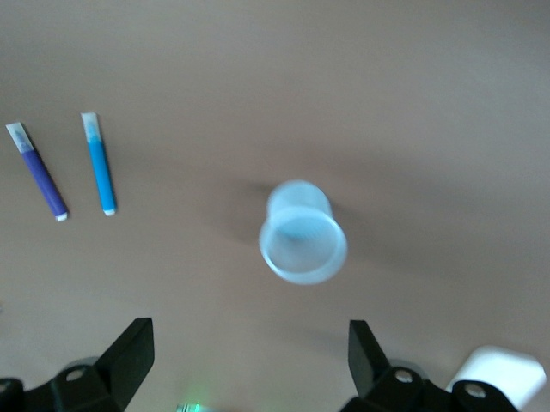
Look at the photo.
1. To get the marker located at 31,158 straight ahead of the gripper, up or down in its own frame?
up
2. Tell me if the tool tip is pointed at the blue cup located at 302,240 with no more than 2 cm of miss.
no
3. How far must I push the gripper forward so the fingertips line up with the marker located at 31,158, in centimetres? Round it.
26 cm
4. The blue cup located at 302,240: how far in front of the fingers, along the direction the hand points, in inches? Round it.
11 in
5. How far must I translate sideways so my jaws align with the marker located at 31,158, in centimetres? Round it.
30 cm left
